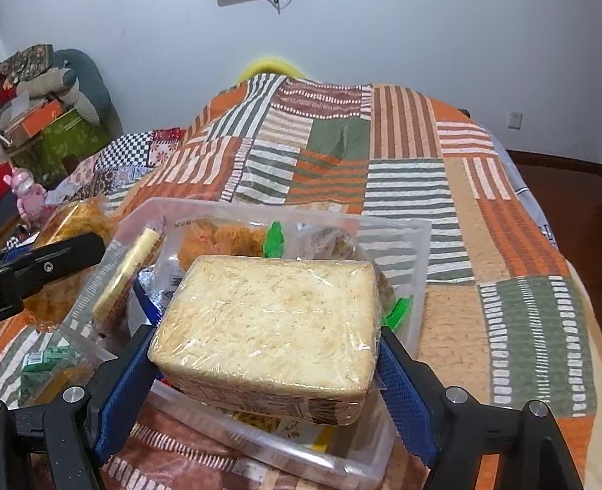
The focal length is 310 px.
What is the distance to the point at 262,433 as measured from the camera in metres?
0.10

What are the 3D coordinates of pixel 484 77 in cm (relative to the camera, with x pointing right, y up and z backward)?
(91.1, 79.8, -117.1)

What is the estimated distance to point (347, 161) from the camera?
0.50 meters

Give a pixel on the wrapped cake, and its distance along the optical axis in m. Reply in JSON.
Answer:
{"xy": [271, 315], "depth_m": 0.100}

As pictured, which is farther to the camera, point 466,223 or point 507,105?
point 507,105

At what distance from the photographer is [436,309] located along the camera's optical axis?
224 mm

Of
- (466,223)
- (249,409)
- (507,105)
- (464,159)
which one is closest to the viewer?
(249,409)

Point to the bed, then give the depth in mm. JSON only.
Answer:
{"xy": [465, 198], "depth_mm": 373}

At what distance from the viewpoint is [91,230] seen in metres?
0.15

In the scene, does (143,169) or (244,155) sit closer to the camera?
(244,155)

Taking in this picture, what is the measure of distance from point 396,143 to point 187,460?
51.6 cm

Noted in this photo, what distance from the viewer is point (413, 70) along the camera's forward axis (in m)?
1.23

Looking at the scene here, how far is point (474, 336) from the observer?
19.0cm

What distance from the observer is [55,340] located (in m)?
0.23

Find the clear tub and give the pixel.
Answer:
[399,264]

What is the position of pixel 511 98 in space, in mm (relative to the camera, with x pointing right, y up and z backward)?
(1092, 734, -1209)

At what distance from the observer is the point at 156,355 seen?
3.50 inches

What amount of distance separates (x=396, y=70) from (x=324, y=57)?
33.4cm

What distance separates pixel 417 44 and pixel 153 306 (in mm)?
1472

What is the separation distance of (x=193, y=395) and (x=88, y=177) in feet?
3.60
